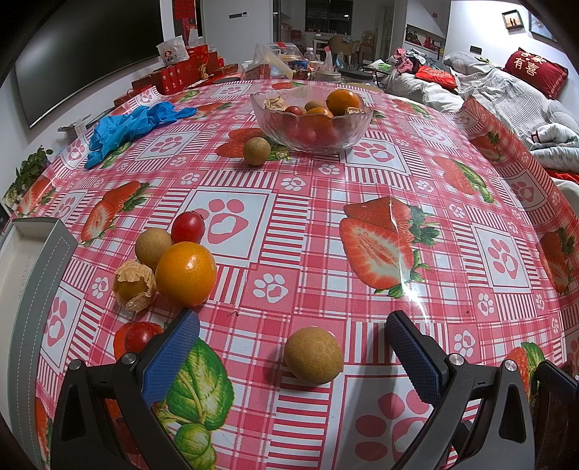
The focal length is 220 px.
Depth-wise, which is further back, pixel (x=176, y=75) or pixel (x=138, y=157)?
Pixel (x=176, y=75).
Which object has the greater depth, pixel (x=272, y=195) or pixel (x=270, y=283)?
Pixel (x=272, y=195).
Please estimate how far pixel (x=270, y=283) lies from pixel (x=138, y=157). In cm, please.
Around 25 centimetres.
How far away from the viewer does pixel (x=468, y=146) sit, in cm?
Around 27 centimetres.
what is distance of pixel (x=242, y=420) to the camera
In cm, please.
Around 8 centimetres.
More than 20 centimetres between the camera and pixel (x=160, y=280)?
No.
